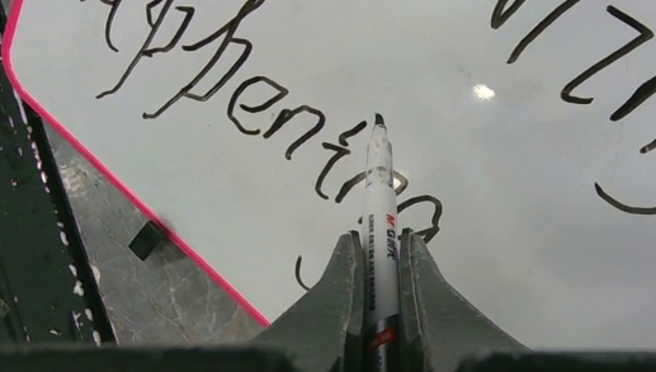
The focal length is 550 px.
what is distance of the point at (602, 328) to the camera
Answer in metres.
0.233 m from the camera.
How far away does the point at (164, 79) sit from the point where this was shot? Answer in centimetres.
29.8 cm.
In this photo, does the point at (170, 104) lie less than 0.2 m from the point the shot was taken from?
No.
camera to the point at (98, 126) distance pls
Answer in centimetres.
That's 33.4 cm.
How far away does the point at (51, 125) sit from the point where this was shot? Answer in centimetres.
37.6 cm or so.
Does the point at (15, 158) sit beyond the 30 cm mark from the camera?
Yes.
